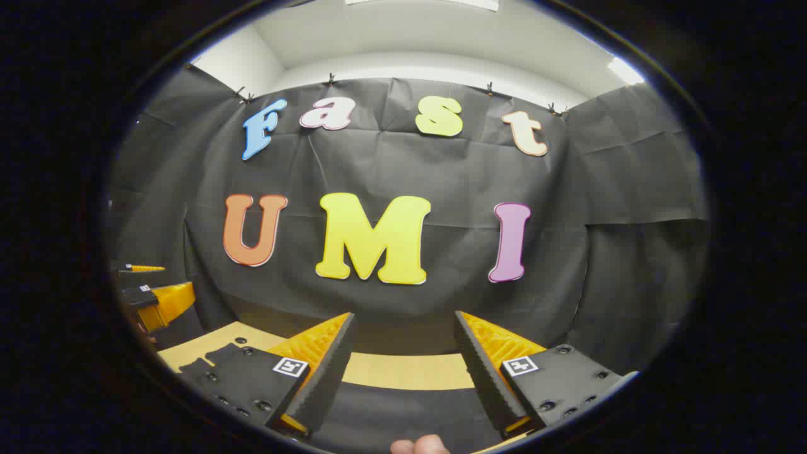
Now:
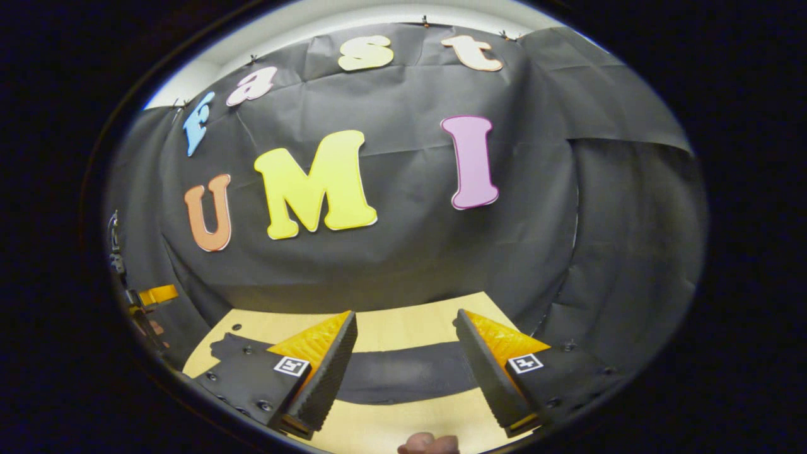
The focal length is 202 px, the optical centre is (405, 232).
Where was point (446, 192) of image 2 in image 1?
[485, 267]
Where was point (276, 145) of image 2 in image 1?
[347, 189]
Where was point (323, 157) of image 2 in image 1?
[391, 217]
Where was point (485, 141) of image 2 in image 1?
[523, 227]
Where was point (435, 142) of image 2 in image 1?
[485, 223]
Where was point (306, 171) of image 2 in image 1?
[372, 224]
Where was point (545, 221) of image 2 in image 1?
[554, 295]
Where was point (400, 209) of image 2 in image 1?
[446, 276]
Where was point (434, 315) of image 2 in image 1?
[449, 365]
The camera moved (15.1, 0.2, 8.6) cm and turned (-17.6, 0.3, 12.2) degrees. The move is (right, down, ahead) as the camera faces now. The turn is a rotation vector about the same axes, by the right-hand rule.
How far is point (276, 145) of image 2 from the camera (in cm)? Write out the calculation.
Match in image 1: (347, 189)
Lens distortion: too large to triangulate
Depth by eye ≈ 48.0 cm
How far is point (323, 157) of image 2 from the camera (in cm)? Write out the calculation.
Match in image 1: (391, 217)
Lens distortion: too large to triangulate
Depth by eye ≈ 50.1 cm
